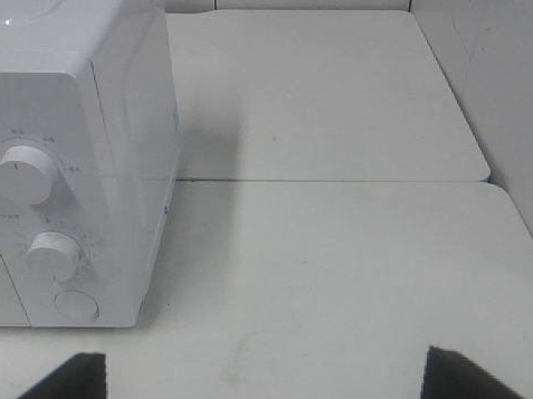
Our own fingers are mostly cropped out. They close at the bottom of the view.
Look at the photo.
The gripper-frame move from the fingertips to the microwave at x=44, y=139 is 137 mm left, 7 mm up and 267 mm forward.
